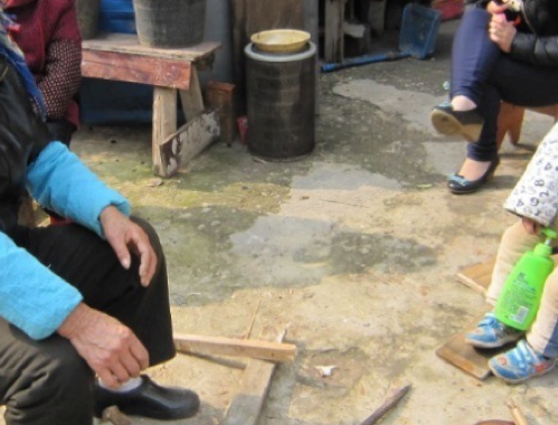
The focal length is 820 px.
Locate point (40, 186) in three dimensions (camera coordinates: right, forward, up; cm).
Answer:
(-76, 254, 8)

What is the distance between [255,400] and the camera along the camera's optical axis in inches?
114

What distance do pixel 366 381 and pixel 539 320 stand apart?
656mm

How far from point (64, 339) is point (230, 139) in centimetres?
324

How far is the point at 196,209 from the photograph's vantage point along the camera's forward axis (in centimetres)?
434

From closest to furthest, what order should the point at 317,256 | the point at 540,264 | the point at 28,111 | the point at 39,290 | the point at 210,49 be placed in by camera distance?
the point at 39,290, the point at 28,111, the point at 540,264, the point at 317,256, the point at 210,49

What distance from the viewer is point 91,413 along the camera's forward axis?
2.11m

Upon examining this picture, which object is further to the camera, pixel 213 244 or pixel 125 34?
pixel 125 34

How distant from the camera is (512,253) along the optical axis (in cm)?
332

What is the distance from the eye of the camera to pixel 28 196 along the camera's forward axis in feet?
10.2

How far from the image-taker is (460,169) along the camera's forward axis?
15.5ft

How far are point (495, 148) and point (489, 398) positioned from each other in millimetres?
1894

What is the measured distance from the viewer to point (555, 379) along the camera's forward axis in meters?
3.15

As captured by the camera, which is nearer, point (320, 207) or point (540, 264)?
point (540, 264)

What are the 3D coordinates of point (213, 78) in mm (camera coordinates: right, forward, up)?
(-427, 5266, 861)

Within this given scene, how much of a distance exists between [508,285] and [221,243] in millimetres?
1397

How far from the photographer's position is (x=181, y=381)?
305 cm

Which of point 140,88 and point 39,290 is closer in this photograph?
point 39,290

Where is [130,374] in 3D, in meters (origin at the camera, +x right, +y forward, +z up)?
(-0.38, 2.09, -0.42)

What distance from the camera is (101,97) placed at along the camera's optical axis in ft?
17.6

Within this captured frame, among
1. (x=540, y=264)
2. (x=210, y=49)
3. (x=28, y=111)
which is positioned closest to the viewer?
(x=28, y=111)

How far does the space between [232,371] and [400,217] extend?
5.02 feet

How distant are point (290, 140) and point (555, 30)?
1511mm
